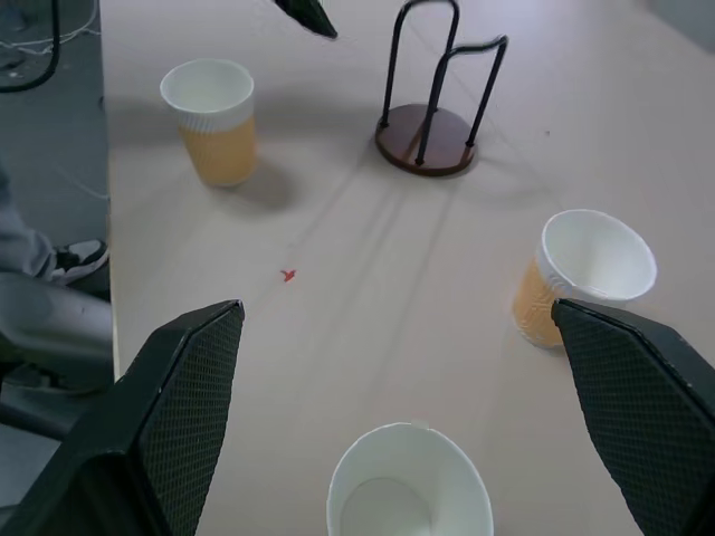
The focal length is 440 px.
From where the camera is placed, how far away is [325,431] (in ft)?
0.936

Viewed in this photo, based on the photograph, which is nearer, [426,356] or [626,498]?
[626,498]

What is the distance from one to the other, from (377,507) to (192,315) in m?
0.227

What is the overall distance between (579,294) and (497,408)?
0.314 feet

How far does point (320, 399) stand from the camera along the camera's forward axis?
29.7 centimetres

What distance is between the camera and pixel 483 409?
30.3 cm

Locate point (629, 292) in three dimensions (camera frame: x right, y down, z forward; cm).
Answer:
(18.2, 1.6, 28.6)

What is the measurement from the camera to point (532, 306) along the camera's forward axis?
0.314 meters

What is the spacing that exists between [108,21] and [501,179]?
531mm

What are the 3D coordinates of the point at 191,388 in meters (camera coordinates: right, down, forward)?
(-0.026, 0.020, 0.072)

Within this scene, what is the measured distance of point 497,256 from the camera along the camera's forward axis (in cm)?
38.3

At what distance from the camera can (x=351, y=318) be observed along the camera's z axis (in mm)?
335

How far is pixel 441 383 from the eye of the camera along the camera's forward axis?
0.311 metres

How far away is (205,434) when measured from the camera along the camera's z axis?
0.076 metres

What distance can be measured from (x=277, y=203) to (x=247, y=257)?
0.211 feet

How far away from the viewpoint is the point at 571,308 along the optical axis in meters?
0.096

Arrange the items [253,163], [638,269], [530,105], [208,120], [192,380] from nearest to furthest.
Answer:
[192,380]
[638,269]
[208,120]
[253,163]
[530,105]

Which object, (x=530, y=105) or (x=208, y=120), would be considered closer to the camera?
(x=208, y=120)

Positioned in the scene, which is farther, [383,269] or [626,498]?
[383,269]

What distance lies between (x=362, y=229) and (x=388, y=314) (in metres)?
0.086

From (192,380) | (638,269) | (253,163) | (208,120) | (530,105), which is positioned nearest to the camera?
(192,380)

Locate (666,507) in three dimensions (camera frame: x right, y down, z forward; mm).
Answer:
(48, 37, 67)

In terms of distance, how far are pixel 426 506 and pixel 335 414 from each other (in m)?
0.078
